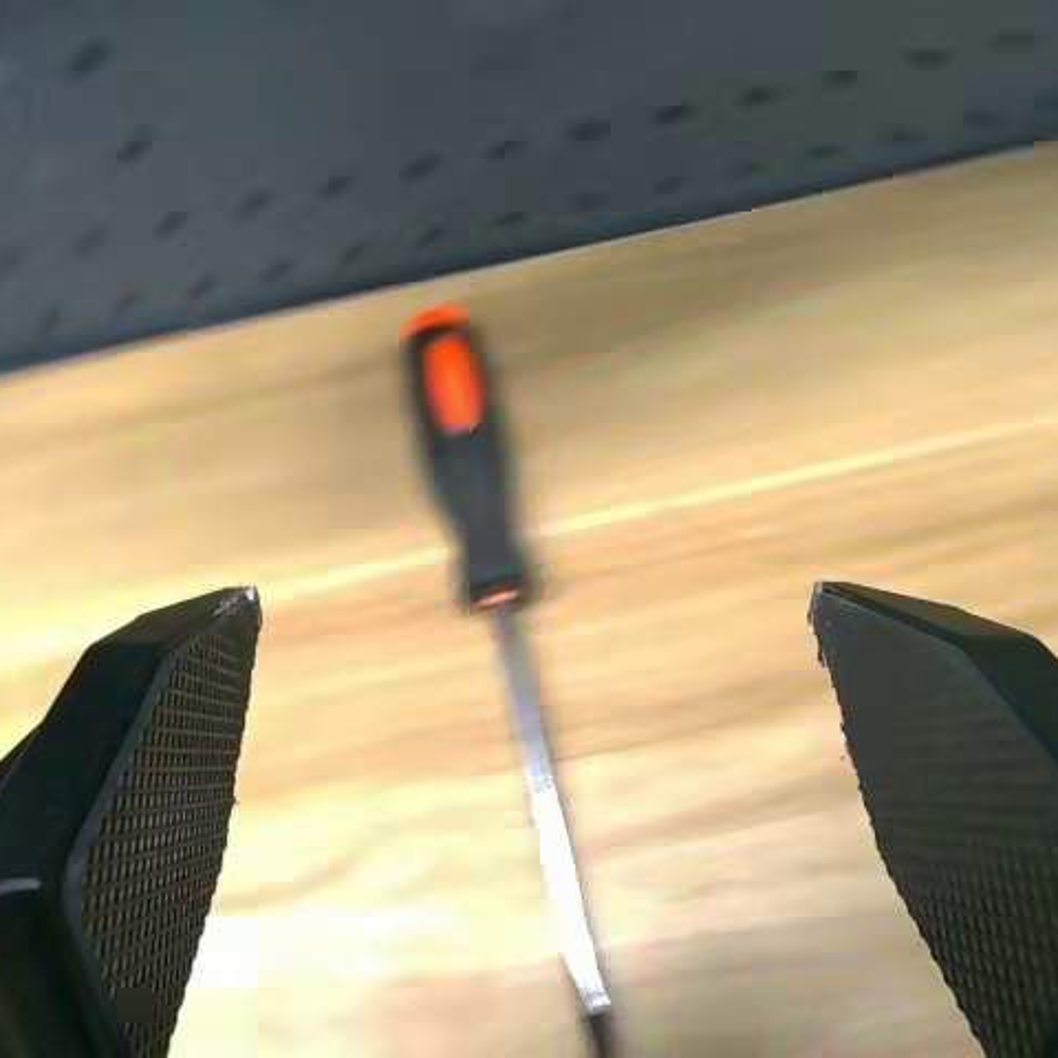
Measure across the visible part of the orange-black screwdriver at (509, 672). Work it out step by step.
Actual size ~ 16.7 cm
Endpoints: (437, 310), (571, 980)
Size in the image = sqrt((571 - 437)**2 + (980 - 310)**2) = 683 px
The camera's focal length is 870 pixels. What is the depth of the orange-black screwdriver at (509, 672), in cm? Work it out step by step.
Distance = focal length * actual size / size in the image = 870 * 16.7 / 683 = 21.3 cm
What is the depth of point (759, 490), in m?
0.223
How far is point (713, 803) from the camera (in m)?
0.189
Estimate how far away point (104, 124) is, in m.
0.216
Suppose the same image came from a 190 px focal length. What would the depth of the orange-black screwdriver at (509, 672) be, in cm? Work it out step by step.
Distance = focal length * actual size / size in the image = 190 * 16.7 / 683 = 4.6 cm
